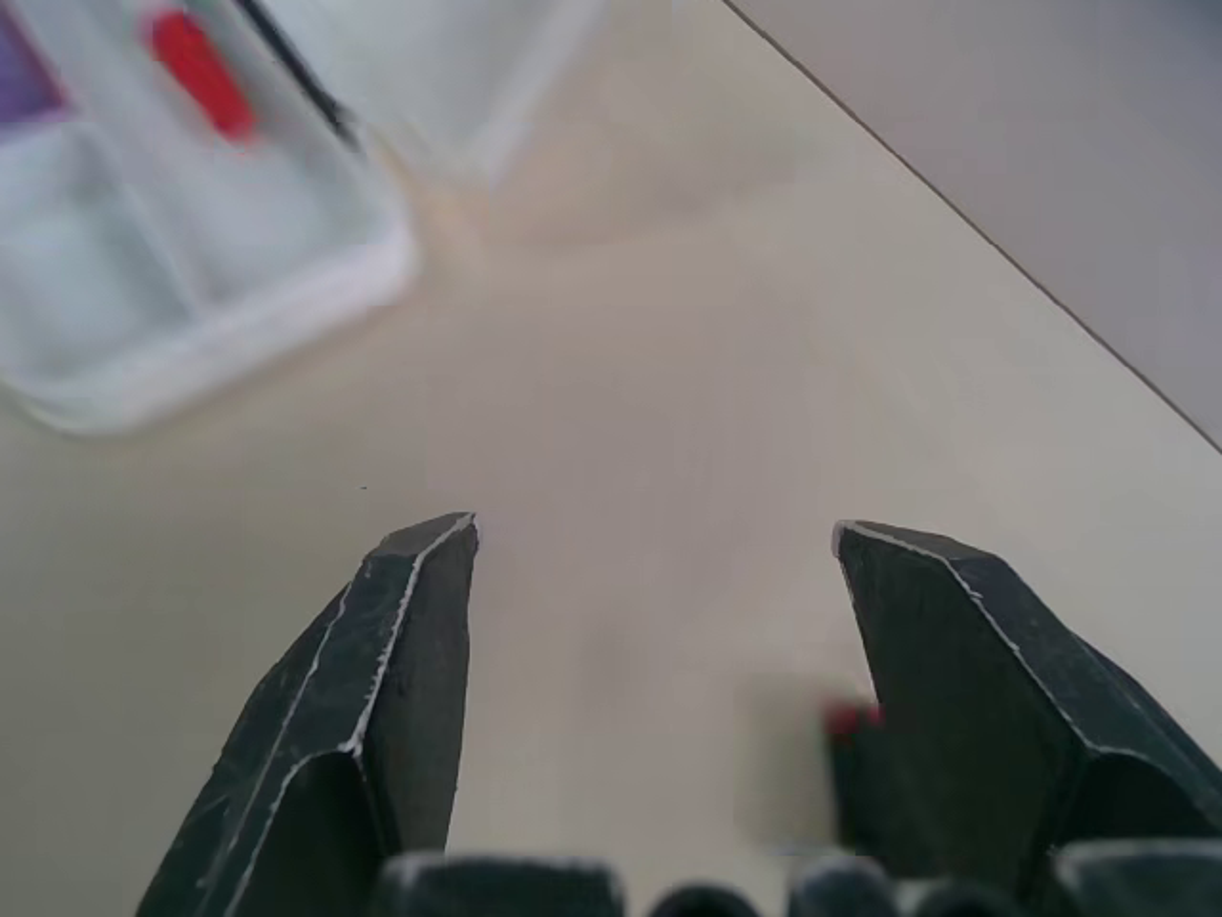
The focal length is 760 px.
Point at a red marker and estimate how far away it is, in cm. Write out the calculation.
Position in the image: (176, 39)
Edge pixels: (177, 81), (215, 49)
Size in the image = sqrt((215 - 177)**2 + (81 - 49)**2) = 50 px
Actual size ~ 1.1 cm
Depth = focal length * actual size / size in the image = 760 * 1.1 / 50 = 16.7 cm
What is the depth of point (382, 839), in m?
0.062
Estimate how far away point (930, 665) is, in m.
0.077
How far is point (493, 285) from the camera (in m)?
0.173
